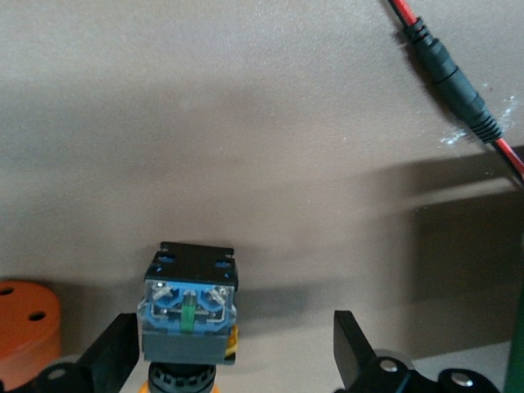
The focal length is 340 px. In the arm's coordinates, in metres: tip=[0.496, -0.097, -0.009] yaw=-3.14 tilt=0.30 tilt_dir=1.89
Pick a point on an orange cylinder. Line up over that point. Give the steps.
Orange cylinder: pixel (11, 325)
Spot straight below the gripper: (237, 320)
Error right in the image ≈ -0.084 m
Error up in the image ≈ 0.028 m
Image right, in the arm's axes = (cos(yaw), sin(yaw)) = (cos(-3.14), sin(-3.14)) = (-1.000, -0.002)
Image up, in the arm's axes = (-sin(yaw), cos(yaw)) = (0.002, -1.000)
Move = error right × image right + error up × image up = -0.084 × (-1.000, -0.002) + 0.028 × (0.002, -1.000) = (0.084, -0.028) m
Target = tip + move = (0.496, -0.097) + (0.084, -0.028) = (0.580, -0.125) m
Distance to move = √(0.084² + (-0.028)²) = 0.089 m
Lined up already (within 0.02 m)? 0.089 ≥ 0.02, so no
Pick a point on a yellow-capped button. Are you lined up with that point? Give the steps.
Yellow-capped button: pixel (189, 315)
Spot straight below the gripper: (237, 320)
Error right in the image ≈ -0.018 m
Error up in the image ≈ 0.028 m
Image right, in the arm's axes = (cos(yaw), sin(yaw)) = (cos(-3.14), sin(-3.14)) = (-1.000, -0.002)
Image up, in the arm's axes = (-sin(yaw), cos(yaw)) = (0.002, -1.000)
Move = error right × image right + error up × image up = -0.018 × (-1.000, -0.002) + 0.028 × (0.002, -1.000) = (0.018, -0.028) m
Target = tip + move = (0.496, -0.097) + (0.018, -0.028) = (0.514, -0.125) m
Distance to move = √(0.018² + (-0.028)²) = 0.033 m
Lined up (within 0.02 m)? 0.033 ≥ 0.02, so no
